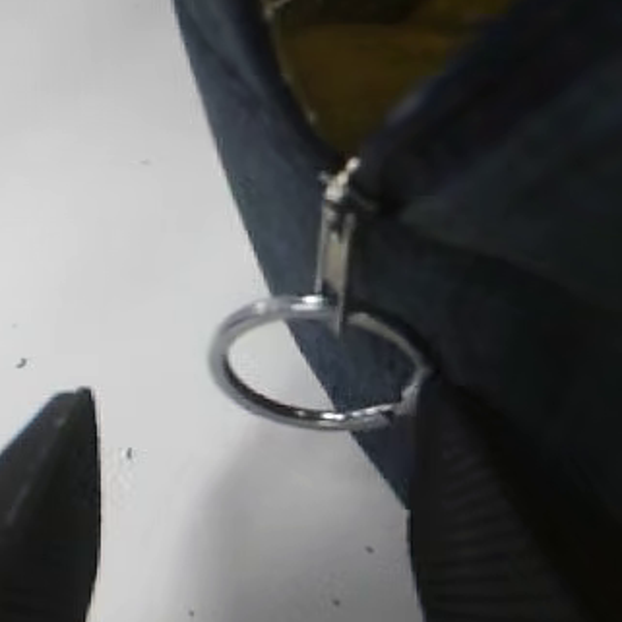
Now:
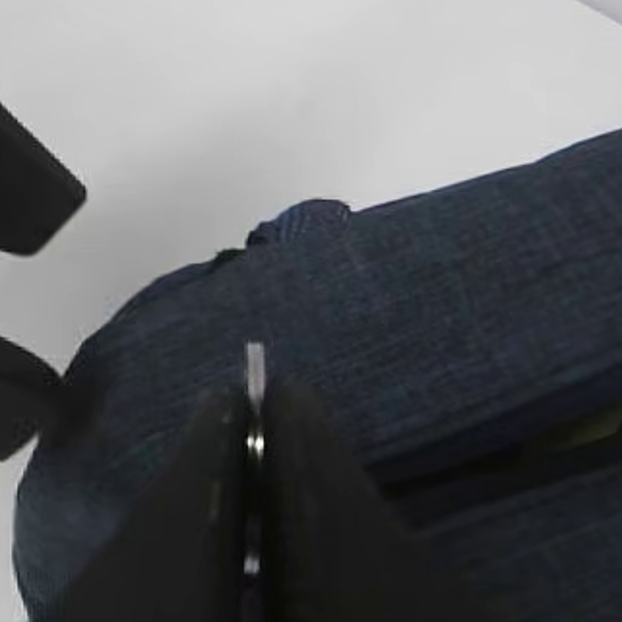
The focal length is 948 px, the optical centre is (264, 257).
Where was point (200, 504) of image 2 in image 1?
on the gripper
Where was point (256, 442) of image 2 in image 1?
on the gripper
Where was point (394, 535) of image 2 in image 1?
on the gripper
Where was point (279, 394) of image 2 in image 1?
on the gripper
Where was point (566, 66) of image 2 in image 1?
out of view
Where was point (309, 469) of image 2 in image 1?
on the gripper
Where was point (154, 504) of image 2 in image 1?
on the gripper
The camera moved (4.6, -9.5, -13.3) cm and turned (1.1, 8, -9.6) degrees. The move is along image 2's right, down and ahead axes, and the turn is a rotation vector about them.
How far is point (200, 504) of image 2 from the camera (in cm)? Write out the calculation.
Same point in image 1: it moves with the camera, so can't triangulate
Estimated depth ≈ 8.8 cm
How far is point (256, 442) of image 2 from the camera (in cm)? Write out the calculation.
Same point in image 1: it moves with the camera, so can't triangulate
Estimated depth ≈ 10.6 cm
